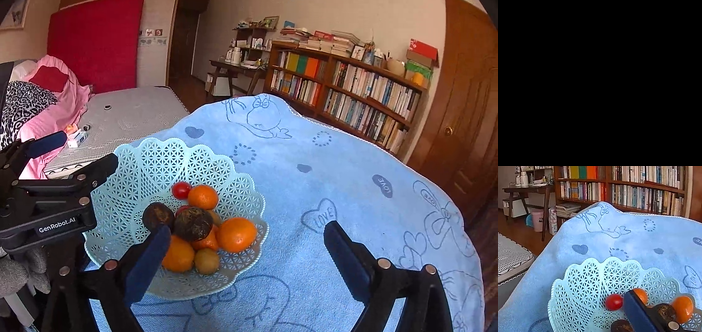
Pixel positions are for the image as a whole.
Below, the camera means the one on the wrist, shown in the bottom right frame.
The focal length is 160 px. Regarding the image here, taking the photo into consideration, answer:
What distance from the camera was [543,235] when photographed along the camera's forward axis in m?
2.154

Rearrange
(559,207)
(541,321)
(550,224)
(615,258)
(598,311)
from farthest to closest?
(550,224) > (559,207) > (615,258) > (598,311) > (541,321)

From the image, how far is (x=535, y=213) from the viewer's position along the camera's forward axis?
7.722ft

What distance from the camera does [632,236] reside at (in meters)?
0.482

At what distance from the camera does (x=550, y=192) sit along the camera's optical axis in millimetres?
2071

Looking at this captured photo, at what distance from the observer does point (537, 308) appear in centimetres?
17.9

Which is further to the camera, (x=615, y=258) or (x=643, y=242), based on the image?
(x=643, y=242)

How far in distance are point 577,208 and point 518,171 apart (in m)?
1.463

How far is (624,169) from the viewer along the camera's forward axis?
1.470 metres

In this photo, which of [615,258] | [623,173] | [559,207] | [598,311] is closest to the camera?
[598,311]

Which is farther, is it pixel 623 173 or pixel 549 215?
pixel 549 215

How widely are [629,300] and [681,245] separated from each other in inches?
16.48

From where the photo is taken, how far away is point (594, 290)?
0.238m

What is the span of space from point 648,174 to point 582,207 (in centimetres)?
99.8

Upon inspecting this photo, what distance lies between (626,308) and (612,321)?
11.4 centimetres

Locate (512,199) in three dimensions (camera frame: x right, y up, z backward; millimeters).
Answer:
(-1600, 948, -2591)

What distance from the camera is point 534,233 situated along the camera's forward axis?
2331mm

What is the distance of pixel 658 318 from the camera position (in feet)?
0.277

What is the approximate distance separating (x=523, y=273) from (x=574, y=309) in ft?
2.989

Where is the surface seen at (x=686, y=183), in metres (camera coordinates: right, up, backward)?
(0.799, 0.550, -1.188)

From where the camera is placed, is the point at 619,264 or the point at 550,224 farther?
the point at 550,224

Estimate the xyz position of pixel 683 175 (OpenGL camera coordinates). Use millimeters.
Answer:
(783, 610, -1178)

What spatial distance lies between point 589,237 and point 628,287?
0.154m
